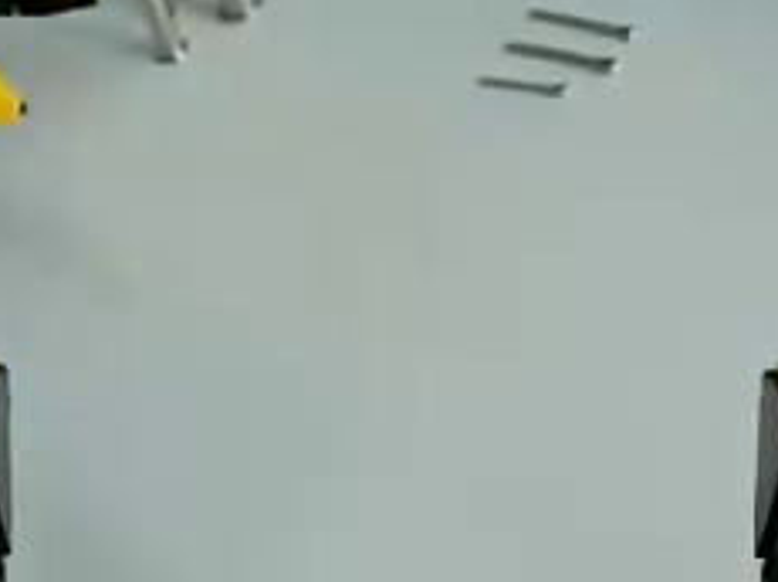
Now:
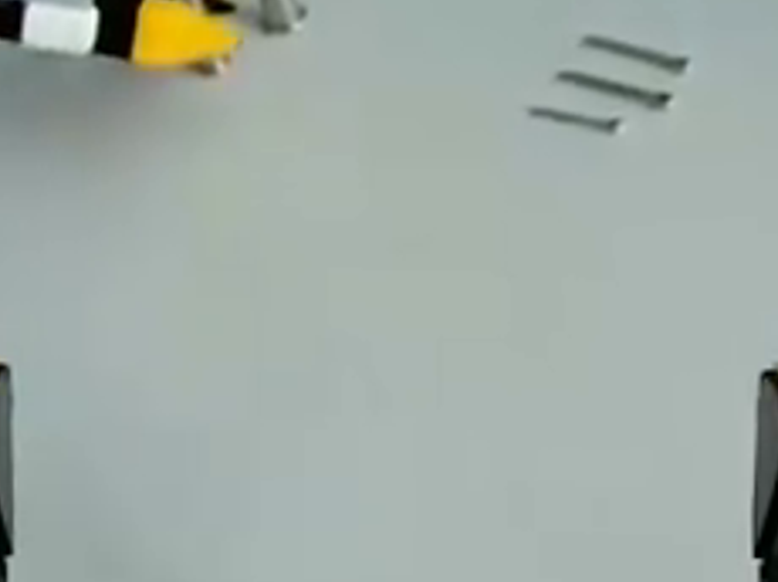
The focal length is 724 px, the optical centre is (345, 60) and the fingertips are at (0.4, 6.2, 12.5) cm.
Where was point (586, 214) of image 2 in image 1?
[535, 176]
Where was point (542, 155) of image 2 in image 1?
[491, 126]
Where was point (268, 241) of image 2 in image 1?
[230, 214]
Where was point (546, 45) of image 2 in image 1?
[493, 21]
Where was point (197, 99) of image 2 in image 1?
[159, 86]
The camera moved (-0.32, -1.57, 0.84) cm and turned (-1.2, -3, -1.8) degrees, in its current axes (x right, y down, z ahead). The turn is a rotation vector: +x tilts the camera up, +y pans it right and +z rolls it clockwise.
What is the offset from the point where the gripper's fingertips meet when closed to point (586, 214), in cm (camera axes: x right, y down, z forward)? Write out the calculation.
In image 1: (535, 176)
Lens distortion: too large to triangulate
Estimated depth ~ 24.7 cm
Right of the camera ~ 8.7 cm
Down from the camera ~ 5.6 cm
Offset = (right, down, depth) - fingertips = (8.7, 5.6, 24.7) - (0.4, 6.2, 12.5) = (8.3, -0.6, 12.2) cm
If I closed now, would that point be between the fingertips? no
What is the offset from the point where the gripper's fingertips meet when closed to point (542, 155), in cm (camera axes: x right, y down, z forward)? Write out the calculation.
In image 1: (491, 126)
Lens distortion: too large to triangulate
Estimated depth ~ 27.6 cm
Right of the camera ~ 7.8 cm
Down from the camera ~ 3.8 cm
Offset = (right, down, depth) - fingertips = (7.8, 3.8, 27.6) - (0.4, 6.2, 12.5) = (7.4, -2.4, 15.1) cm
If I closed now, would that point be between the fingertips? no
